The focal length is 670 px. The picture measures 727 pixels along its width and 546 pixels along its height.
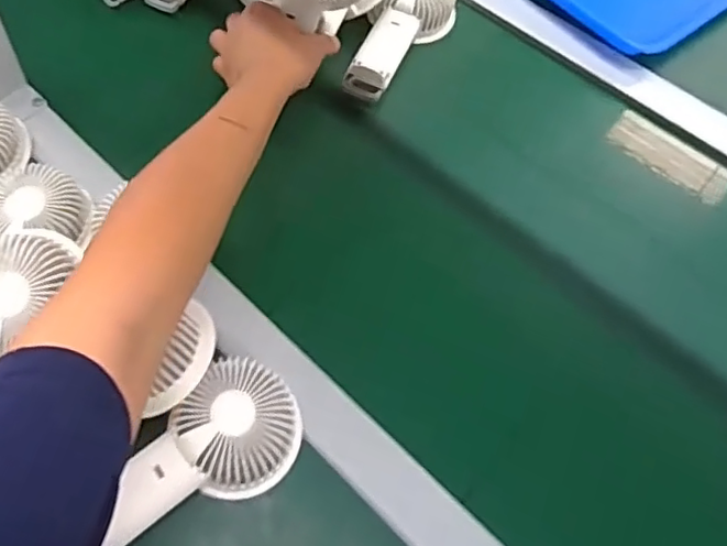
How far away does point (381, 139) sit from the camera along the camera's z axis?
58.4 cm

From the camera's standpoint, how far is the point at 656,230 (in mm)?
625

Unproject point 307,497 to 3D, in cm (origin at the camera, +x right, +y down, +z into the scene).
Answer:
(-3.9, 14.4, 45.6)

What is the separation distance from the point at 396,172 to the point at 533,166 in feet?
0.549

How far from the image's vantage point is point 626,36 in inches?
26.90

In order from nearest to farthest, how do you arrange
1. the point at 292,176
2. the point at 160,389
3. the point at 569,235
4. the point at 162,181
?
1. the point at 162,181
2. the point at 160,389
3. the point at 292,176
4. the point at 569,235

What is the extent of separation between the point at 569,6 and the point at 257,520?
58.3 centimetres

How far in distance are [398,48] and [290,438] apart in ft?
1.217

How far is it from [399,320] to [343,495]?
157mm

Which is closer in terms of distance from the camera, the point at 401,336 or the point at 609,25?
the point at 401,336

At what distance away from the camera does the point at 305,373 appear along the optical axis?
49.1cm

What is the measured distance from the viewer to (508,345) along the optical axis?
1.808 ft

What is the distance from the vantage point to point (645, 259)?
0.629 m

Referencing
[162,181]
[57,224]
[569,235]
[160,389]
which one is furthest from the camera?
[569,235]

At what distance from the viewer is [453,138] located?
0.675 m

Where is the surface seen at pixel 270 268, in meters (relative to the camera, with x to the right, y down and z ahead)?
(-0.079, -0.005, 0.548)

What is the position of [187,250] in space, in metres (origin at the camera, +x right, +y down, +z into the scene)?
(-0.100, -0.013, 0.367)

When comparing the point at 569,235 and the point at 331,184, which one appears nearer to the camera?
the point at 331,184

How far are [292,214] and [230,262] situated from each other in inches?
2.56

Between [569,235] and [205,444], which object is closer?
[205,444]

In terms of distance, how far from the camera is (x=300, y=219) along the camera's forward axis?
55.1 centimetres

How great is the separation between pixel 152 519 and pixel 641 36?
2.036ft

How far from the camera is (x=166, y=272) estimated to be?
35.0 centimetres
